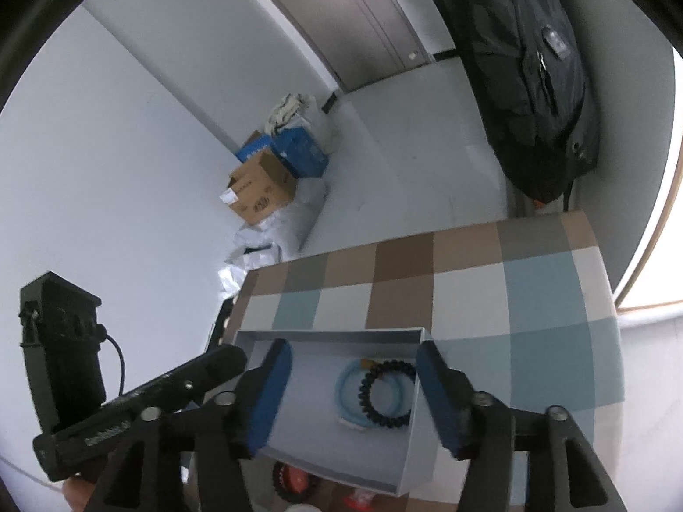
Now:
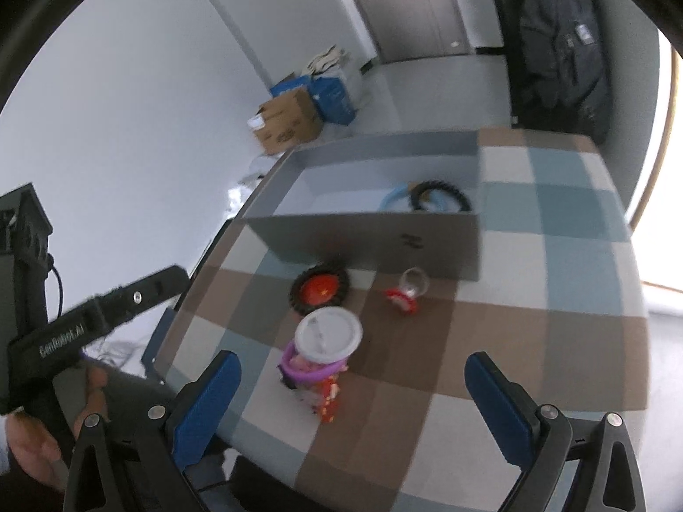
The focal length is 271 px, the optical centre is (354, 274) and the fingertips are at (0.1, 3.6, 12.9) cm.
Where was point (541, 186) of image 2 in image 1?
[516, 338]
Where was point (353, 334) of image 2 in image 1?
out of view
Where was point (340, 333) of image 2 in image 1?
out of view
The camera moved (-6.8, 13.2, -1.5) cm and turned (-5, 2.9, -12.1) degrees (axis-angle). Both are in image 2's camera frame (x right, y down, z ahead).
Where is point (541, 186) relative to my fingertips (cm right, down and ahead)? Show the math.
Match in image 1: (516, 338)
Lens distortion: too large to triangulate
Depth ≈ 19.0 cm
Right of the camera ≈ 16.7 cm
Down from the camera ≈ -7.9 cm
From the fingertips = (right, down, depth) - fingertips = (16.7, -7.9, 19.0) - (0.1, 3.6, 12.9) = (16.6, -11.5, 6.1) cm
Would the fingertips close on that exact spot? no
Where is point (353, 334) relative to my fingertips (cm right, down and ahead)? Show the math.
Match in image 1: out of view, so can't triangulate
Depth ≈ 16.1 cm
Right of the camera = (x - centre x) × depth / focal length = (353 - 354) × 16.1 / 271 = -0.1 cm
Down from the camera = (y - centre y) × depth / focal length = (334 - 274) × 16.1 / 271 = 3.6 cm
From the fingertips = (right, down, depth) - fingertips = (-0.1, 3.6, 16.1) - (0.1, 3.6, 12.9) = (-0.2, 0.0, 3.2) cm
Would the fingertips close on that exact spot? no
